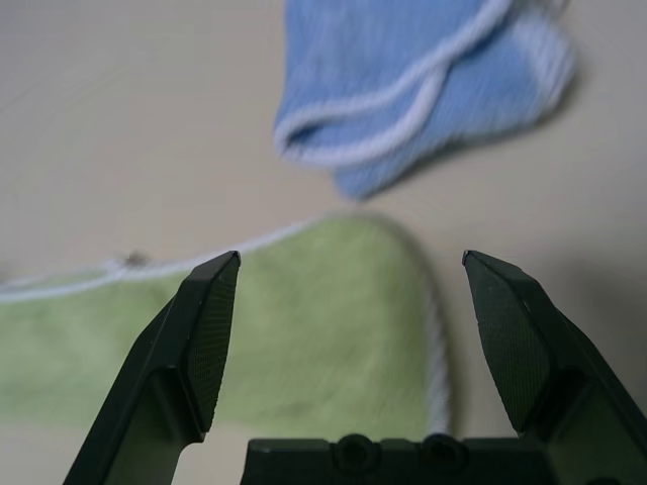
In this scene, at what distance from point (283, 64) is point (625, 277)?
0.789 feet

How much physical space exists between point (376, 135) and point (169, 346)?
14.7cm

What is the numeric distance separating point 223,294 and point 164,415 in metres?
0.038

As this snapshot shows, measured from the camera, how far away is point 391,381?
20.5cm

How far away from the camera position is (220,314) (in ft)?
0.364

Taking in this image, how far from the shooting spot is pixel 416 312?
207 millimetres

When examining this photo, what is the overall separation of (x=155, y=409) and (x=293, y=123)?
16.8cm

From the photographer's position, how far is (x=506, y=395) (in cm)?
9.4

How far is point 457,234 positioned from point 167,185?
0.737 ft

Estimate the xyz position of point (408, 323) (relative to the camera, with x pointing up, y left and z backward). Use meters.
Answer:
(-0.043, -0.047, -0.208)

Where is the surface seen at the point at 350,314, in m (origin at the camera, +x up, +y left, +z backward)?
(-0.041, -0.018, -0.223)

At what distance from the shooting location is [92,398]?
301mm

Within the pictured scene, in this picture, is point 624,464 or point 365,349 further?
point 365,349

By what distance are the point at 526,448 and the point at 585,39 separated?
0.219 meters

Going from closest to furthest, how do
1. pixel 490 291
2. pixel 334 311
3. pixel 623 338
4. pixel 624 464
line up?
pixel 624 464, pixel 490 291, pixel 623 338, pixel 334 311

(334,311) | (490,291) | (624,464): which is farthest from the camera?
(334,311)

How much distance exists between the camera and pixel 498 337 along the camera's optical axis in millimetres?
101

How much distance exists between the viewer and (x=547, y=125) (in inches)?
7.84

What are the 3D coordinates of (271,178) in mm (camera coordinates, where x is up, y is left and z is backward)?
(43, 31, -269)

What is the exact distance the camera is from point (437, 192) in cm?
21.7

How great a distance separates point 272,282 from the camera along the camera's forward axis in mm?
253

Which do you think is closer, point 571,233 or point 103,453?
point 103,453

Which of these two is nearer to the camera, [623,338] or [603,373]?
[603,373]
